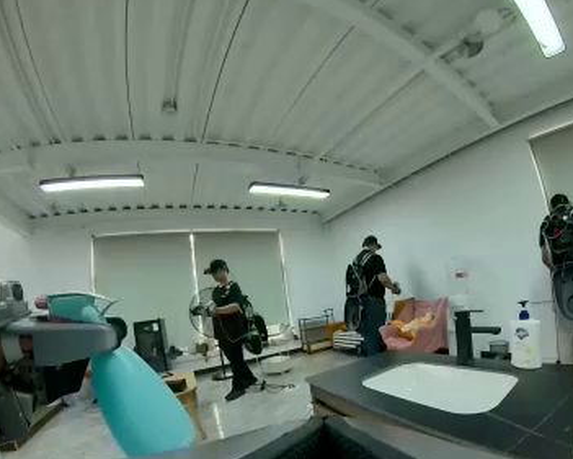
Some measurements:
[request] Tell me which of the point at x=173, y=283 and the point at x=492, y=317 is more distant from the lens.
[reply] The point at x=173, y=283.
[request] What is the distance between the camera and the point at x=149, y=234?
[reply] About 14.1 feet.
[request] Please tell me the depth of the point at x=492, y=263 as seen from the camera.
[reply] About 7.6 feet.
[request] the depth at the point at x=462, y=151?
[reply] About 9.3 feet.
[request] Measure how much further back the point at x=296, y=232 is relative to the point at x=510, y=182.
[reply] About 9.8 feet.
